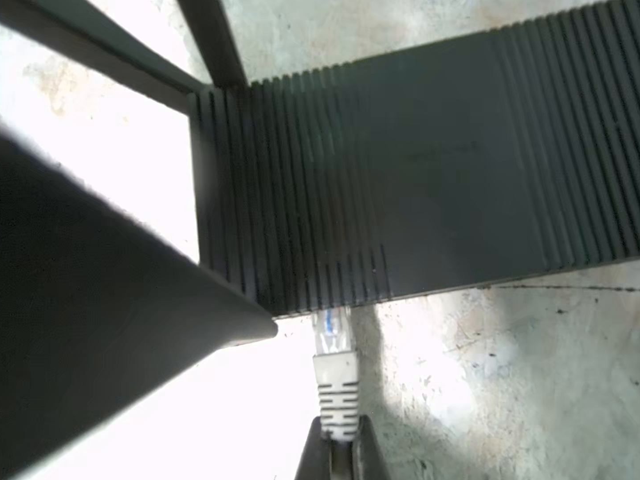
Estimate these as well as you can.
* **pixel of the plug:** 333,330
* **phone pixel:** Not in view.
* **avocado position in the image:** Avocado not visible.
